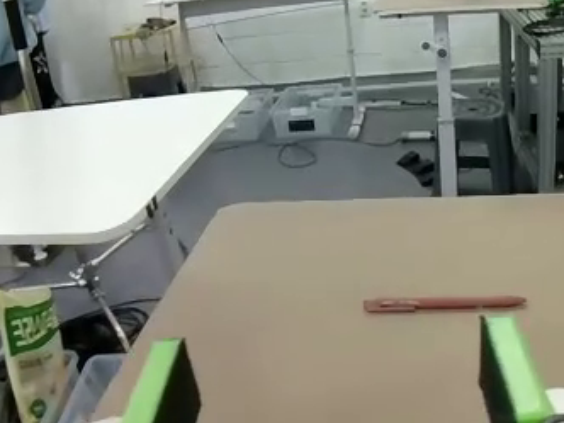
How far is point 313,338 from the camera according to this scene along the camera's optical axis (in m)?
0.51

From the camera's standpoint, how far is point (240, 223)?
0.71 meters

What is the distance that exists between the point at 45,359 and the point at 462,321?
1.40m

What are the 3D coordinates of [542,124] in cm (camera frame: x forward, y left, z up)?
(216.3, -97.9, 32.2)

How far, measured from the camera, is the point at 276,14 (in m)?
3.98

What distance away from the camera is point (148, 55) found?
12.343 ft

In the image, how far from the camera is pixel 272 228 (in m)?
0.69

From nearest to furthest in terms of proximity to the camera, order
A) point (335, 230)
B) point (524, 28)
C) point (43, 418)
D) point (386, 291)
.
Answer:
point (386, 291) < point (335, 230) < point (43, 418) < point (524, 28)

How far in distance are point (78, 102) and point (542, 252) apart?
446.5cm

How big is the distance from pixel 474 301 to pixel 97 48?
14.073ft

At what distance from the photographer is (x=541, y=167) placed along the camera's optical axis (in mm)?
2248

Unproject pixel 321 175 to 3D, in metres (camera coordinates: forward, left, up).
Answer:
(3.106, -0.200, 0.179)

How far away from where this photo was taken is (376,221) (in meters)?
0.67

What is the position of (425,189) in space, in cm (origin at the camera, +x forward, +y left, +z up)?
(280.8, -66.5, 10.0)

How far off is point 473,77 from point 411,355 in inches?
155.41

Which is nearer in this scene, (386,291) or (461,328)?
(461,328)

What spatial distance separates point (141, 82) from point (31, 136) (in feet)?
8.56

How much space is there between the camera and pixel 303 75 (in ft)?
13.72

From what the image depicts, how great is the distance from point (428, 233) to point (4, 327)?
128.2 cm

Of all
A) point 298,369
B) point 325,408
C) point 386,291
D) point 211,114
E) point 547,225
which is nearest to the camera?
point 325,408

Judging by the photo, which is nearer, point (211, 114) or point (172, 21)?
point (211, 114)

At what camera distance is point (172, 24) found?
3.74 metres

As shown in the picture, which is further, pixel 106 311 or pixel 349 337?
pixel 106 311
